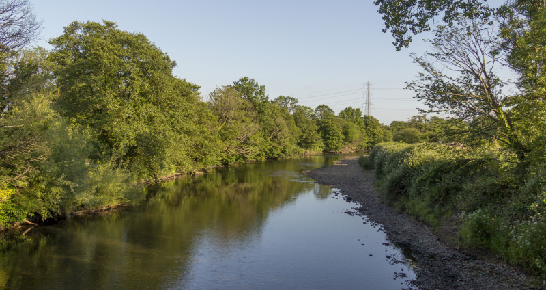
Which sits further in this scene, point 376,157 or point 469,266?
point 376,157

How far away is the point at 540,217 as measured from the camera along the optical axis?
960 centimetres

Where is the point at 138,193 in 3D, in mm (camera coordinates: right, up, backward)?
(-10138, -3670, -23844)

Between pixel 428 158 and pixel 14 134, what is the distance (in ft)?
74.1

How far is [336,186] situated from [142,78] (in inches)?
820

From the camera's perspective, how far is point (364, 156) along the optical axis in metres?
53.2

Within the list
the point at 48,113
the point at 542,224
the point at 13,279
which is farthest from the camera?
the point at 48,113

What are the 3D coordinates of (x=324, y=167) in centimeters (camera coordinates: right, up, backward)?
(841, -362, -5172)

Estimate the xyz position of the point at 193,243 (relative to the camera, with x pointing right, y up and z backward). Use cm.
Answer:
(-378, -469, -1506)

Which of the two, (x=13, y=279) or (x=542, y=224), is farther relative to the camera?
(x=13, y=279)

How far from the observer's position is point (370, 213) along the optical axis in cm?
2042

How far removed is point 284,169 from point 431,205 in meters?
33.3

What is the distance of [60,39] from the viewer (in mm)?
29250

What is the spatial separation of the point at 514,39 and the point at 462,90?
2.88m

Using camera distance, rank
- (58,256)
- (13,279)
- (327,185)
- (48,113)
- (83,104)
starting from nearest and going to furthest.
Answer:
(13,279), (58,256), (48,113), (83,104), (327,185)

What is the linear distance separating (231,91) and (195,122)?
1283cm

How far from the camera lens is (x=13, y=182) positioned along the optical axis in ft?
48.3

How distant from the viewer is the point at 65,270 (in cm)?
1191

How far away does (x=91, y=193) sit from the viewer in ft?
62.3

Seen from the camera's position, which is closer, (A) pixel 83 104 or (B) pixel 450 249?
(B) pixel 450 249

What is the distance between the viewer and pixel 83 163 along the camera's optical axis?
18.3m

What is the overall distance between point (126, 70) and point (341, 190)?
21.4m

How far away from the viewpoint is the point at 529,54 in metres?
12.0
